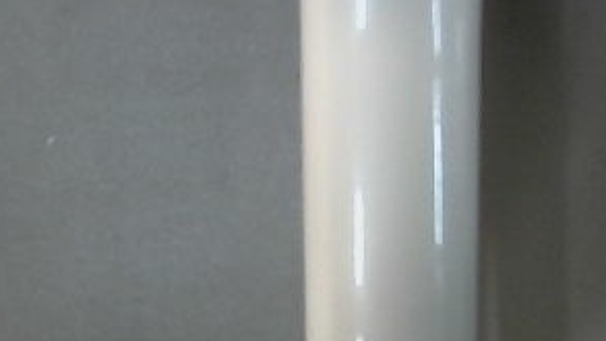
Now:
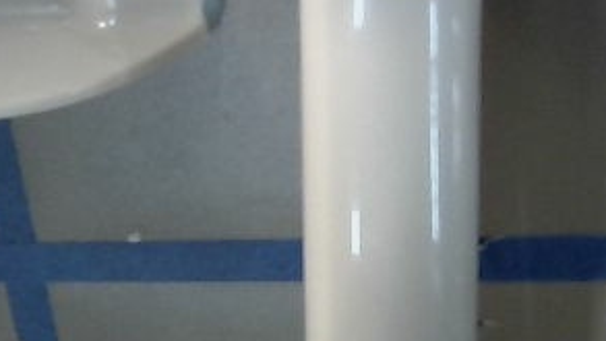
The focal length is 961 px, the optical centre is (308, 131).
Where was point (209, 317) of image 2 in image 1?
out of view
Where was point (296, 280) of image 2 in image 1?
out of view
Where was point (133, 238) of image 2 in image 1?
out of view
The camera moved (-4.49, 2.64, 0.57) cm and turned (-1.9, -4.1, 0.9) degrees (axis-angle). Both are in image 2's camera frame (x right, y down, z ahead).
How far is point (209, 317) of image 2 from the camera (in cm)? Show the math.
Same point in image 1: out of view, so can't triangulate
Estimated depth ~ 20.4 cm
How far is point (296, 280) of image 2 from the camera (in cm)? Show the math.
Same point in image 1: out of view, so can't triangulate
Estimated depth ~ 19.7 cm
